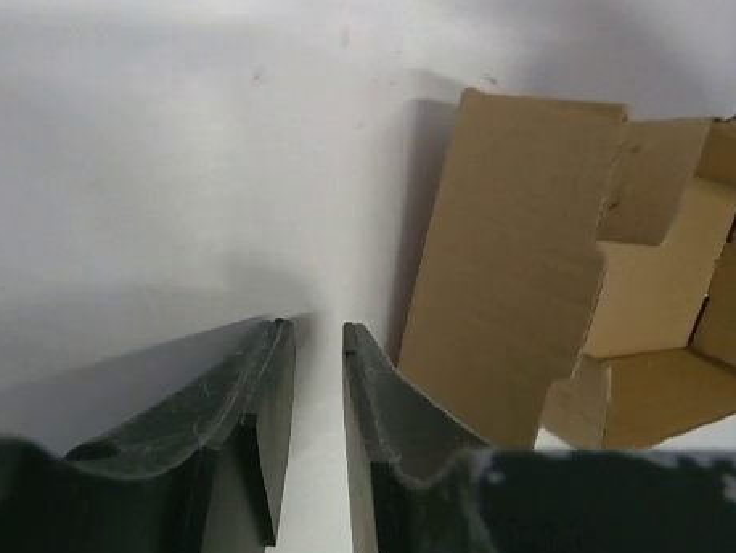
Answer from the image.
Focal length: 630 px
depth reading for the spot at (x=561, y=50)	231 mm
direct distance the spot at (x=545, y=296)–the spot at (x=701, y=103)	256 mm
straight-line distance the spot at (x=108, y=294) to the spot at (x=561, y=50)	185 mm
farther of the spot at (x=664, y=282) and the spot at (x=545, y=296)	the spot at (x=664, y=282)
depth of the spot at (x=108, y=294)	122 mm
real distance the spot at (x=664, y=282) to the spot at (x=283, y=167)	213 mm
